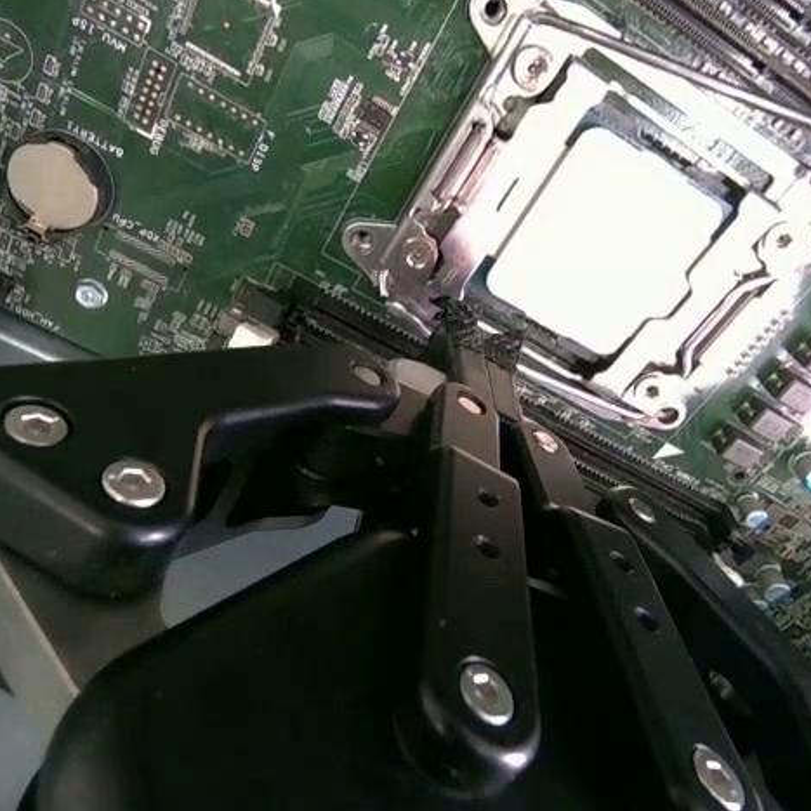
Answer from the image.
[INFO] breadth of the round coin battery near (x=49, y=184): 2.3 centimetres.
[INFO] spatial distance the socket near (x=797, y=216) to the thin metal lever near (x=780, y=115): 2.3 centimetres.
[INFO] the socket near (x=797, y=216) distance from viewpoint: 15.5 centimetres.
